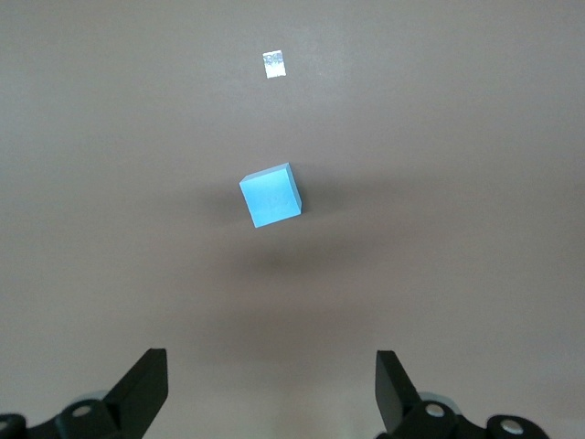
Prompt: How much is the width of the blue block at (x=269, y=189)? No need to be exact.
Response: About 6 cm

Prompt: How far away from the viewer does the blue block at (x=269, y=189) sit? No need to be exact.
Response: About 43 cm

